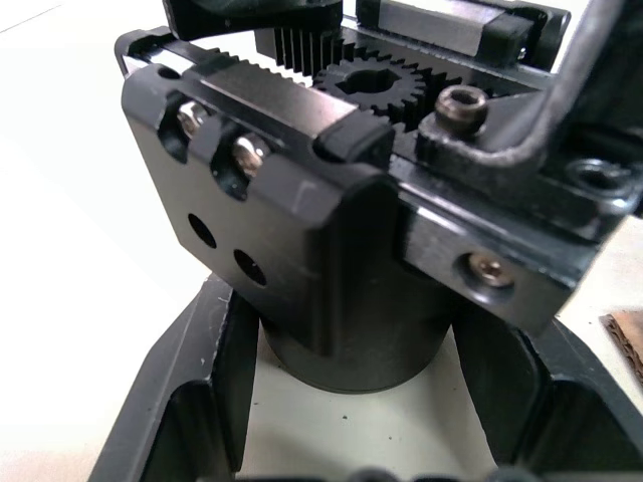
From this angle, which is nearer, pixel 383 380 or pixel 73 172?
pixel 383 380

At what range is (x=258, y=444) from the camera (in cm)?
8.2

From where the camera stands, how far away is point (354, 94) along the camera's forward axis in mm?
61

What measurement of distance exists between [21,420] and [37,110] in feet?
0.44

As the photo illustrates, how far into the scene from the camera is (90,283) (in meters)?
0.11

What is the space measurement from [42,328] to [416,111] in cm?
10.2

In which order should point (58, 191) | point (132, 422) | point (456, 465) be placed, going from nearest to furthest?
point (132, 422), point (456, 465), point (58, 191)

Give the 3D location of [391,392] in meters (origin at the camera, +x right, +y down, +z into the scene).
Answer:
(0.016, 0.034, 0.088)

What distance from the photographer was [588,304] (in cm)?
10.3

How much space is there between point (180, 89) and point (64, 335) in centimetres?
7.6

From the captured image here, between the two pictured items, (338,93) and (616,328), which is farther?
(616,328)

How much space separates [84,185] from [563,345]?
0.14m

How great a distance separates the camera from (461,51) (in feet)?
0.22

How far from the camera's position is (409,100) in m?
0.06

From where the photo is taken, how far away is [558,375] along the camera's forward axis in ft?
0.19

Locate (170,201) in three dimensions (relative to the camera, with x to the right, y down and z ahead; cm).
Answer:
(-2.2, -0.5, 5.9)

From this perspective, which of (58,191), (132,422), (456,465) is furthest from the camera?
(58,191)

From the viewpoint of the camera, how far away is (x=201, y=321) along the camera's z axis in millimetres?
66

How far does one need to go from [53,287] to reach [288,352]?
71mm

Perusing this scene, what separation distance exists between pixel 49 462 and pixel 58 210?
0.251 ft

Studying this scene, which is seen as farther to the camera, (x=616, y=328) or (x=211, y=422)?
(x=616, y=328)

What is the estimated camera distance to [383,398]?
0.287 feet

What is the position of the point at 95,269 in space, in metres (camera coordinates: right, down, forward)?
(-0.062, 0.009, 0.110)
